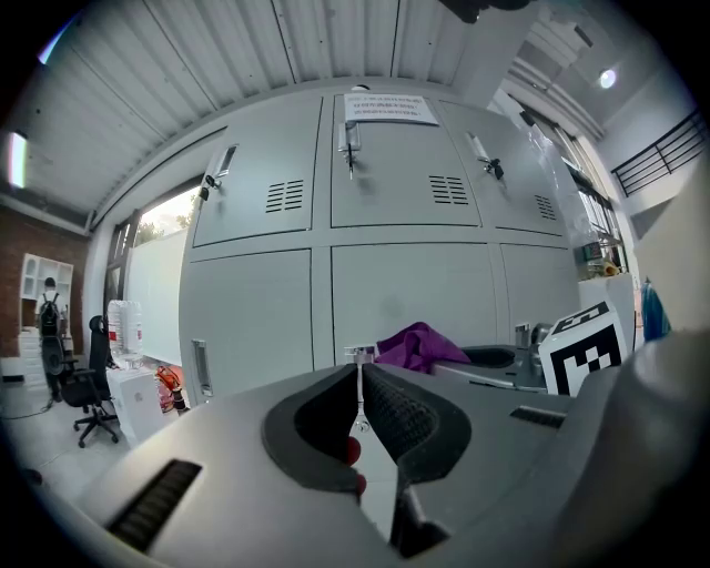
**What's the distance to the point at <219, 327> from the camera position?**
approximately 22.9cm

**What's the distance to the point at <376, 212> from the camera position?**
approximately 24.9cm

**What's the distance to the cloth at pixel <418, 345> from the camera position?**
approximately 18.5cm

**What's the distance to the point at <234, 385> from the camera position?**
approximately 21.6cm

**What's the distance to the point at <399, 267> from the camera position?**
approximately 23.6cm

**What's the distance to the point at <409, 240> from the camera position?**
approximately 24.1cm

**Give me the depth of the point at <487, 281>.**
approximately 23.0cm

